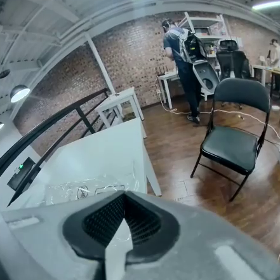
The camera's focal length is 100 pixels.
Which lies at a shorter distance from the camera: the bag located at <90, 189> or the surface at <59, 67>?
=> In the comparison between the bag located at <90, 189> and the surface at <59, 67>, the closer to the camera is the bag located at <90, 189>.
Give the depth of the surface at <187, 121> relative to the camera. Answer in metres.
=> The estimated depth of the surface at <187, 121> from the camera is 1.65 meters.
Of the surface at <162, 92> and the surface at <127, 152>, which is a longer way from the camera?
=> Of the pair the surface at <162, 92> and the surface at <127, 152>, the one farther out is the surface at <162, 92>.
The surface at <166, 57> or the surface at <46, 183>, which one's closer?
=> Looking at the surface at <46, 183> and the surface at <166, 57>, the camera sits closer to the surface at <46, 183>.
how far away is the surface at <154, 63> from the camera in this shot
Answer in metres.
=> The distance from the camera to the surface at <154, 63> is 2.06 meters.
